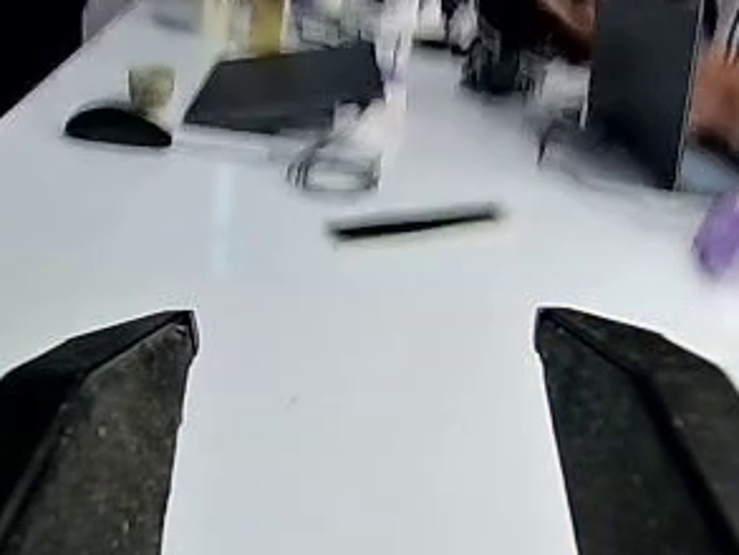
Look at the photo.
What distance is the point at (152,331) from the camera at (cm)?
8.7

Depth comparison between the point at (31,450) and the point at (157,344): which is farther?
point at (157,344)

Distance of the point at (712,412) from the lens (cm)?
6.9

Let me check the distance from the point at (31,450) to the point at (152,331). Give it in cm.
2.6

